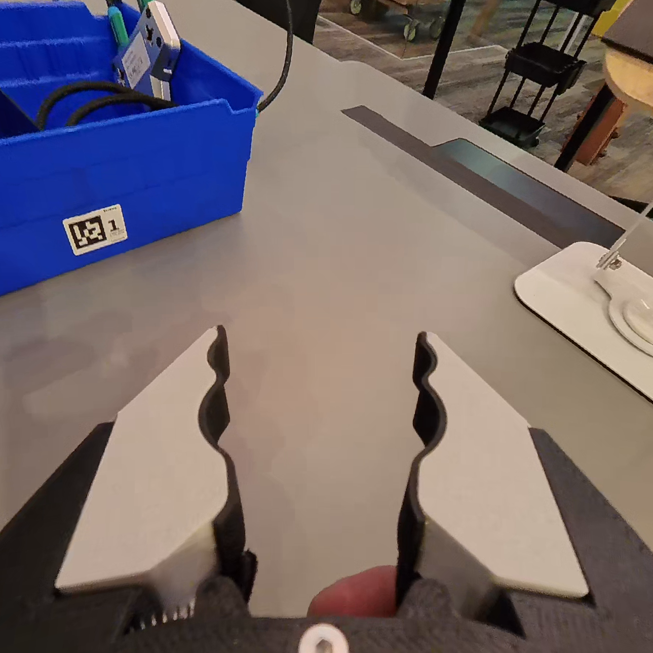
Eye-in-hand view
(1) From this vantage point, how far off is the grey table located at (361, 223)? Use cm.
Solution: Approximately 42.5 cm.
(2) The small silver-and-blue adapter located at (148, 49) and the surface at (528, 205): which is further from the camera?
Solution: The surface at (528, 205).
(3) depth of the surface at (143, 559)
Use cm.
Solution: Approximately 5.9 cm.
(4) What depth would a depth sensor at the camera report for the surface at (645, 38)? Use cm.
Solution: Approximately 29.7 cm.
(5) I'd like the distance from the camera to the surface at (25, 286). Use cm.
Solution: Approximately 29.1 cm.
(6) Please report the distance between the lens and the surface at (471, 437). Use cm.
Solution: Approximately 8.6 cm.
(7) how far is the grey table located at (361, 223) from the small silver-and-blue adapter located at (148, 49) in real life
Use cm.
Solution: Approximately 23.2 cm.
